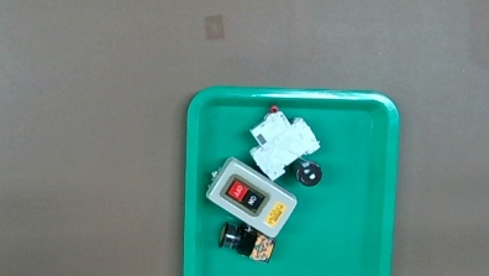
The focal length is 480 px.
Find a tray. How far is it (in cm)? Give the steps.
Pixel: (329, 270)
Endpoints: (185, 215), (393, 222)
Size in pixels = sqrt((393 - 185)**2 + (222 - 215)**2) = 208 px
Actual size ~ 26.1 cm
Distance from the camera = focal length * actual size / size in pixels = 480 * 26.1 / 208 = 60.2 cm
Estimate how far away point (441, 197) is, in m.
0.630
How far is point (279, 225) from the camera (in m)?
0.575
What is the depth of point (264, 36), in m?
0.607
